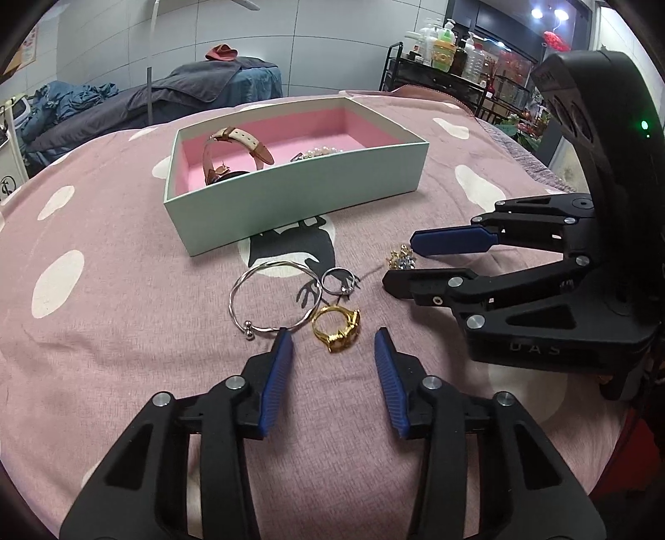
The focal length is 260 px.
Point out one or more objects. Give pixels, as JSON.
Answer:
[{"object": "gold ring", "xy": [337, 329]}]

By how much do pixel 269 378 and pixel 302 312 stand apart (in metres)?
0.054

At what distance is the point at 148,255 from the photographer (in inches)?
5.84

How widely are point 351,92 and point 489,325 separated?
59.8 centimetres

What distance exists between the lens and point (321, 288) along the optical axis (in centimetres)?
14.6

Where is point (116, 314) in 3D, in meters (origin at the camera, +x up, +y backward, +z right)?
(-0.028, -0.112, -0.130)

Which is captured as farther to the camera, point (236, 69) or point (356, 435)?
point (236, 69)

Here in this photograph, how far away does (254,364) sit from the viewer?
0.297ft

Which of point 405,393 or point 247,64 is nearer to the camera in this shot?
point 405,393

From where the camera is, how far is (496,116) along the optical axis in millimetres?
3197

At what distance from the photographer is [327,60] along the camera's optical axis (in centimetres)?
99.8

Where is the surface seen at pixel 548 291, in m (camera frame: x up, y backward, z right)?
(-0.009, -0.074, 0.086)

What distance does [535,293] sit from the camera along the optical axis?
7.8 centimetres

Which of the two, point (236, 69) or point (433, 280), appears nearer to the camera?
point (433, 280)

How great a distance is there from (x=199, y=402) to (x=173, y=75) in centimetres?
102.8

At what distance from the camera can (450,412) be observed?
6.0cm

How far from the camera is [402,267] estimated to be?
153 millimetres

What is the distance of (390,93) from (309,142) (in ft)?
1.213
